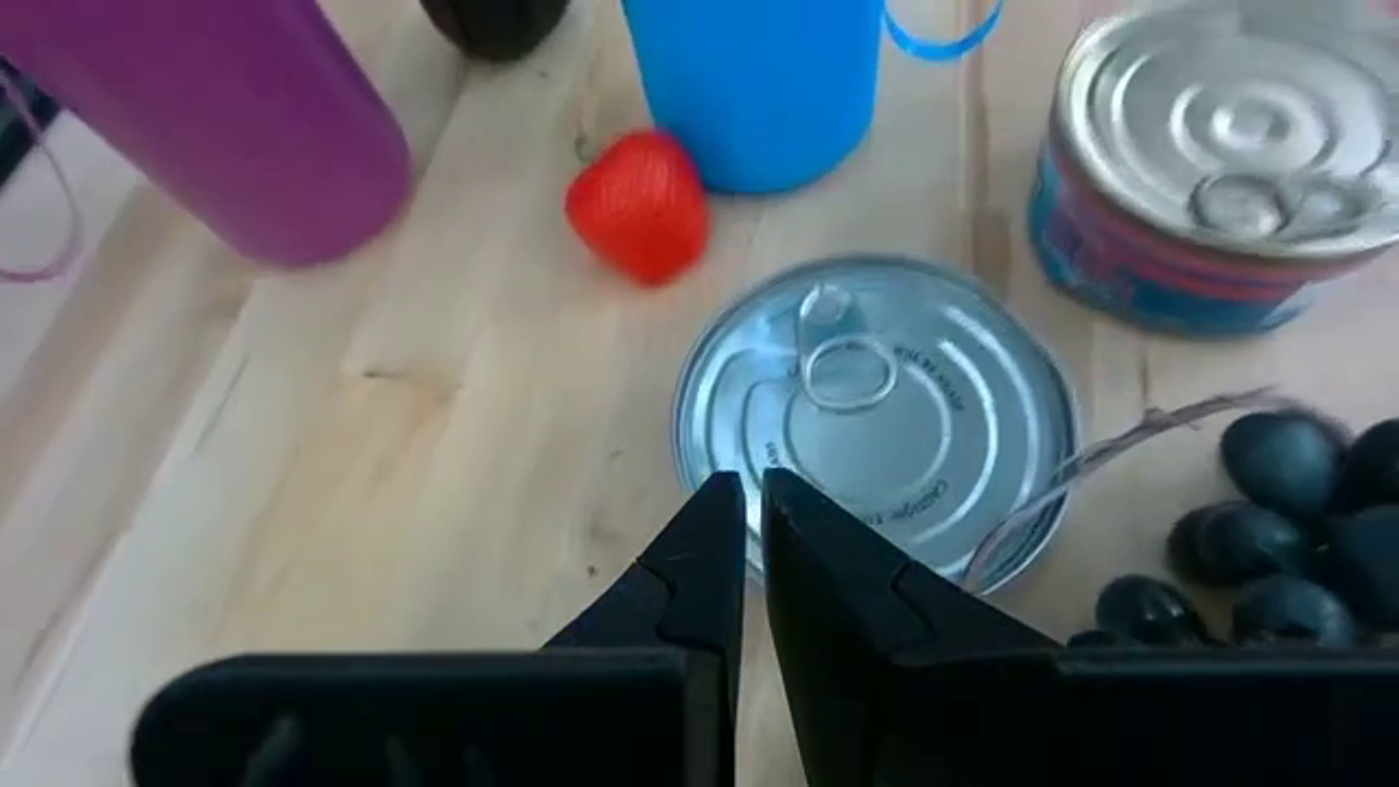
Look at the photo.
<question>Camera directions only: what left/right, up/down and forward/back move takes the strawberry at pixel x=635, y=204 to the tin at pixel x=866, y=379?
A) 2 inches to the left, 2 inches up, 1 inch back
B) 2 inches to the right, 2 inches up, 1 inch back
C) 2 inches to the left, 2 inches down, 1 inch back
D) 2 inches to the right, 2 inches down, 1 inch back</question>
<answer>D</answer>
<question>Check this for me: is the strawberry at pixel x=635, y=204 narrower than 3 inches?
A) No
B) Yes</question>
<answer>B</answer>
